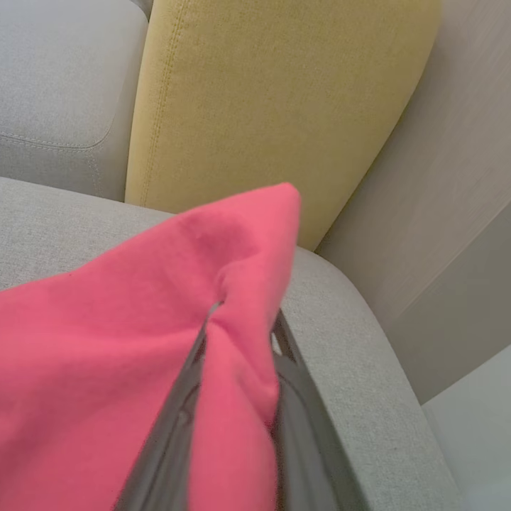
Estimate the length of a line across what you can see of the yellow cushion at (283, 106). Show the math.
Physical size ≈ 30.6 cm
Edges: (139, 77), (392, 128)
Size in the image = √((392 − 139)² + (128 − 77)²) = 258 px
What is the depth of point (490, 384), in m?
0.533
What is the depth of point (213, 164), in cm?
42.4
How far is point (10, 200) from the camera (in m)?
0.301
